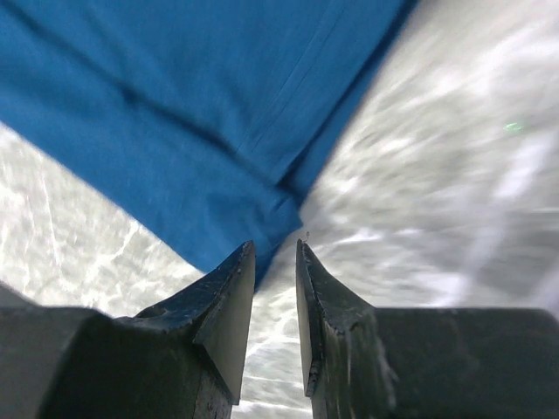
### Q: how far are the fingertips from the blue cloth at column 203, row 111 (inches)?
I estimate 3.4 inches.

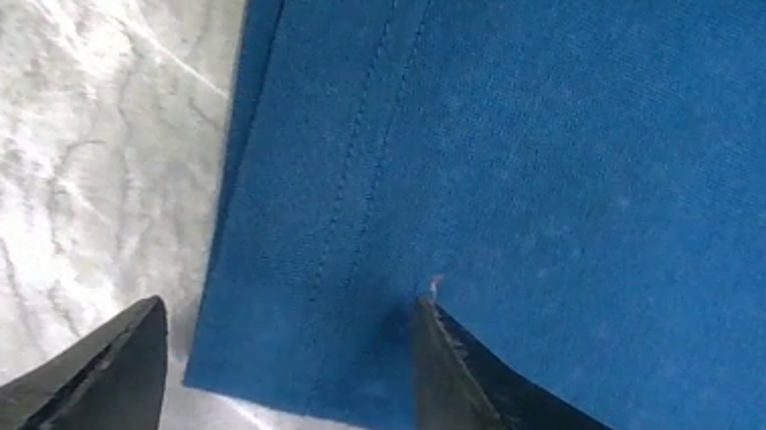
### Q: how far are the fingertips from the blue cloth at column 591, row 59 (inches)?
I estimate 2.9 inches.

